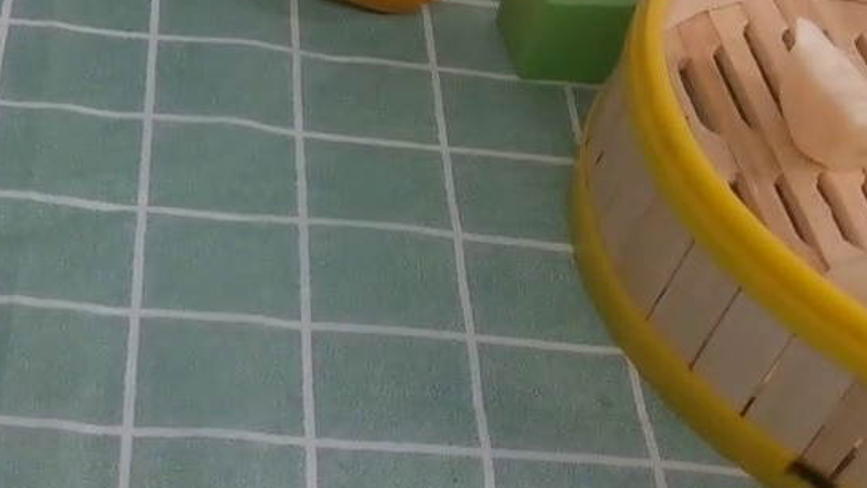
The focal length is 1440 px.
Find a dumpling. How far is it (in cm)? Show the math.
Pixel: (847, 128)
Opposite edges: (792, 135), (863, 73)
Apparent size = √((863 - 792)² + (135 - 73)²) = 94 px
Actual size ≈ 2.9 cm
Depth = focal length × actual size / apparent size = 1440 × 2.9 / 94 = 44.4 cm
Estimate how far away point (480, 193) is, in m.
0.45
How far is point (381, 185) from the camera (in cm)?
44.6
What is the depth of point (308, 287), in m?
0.41
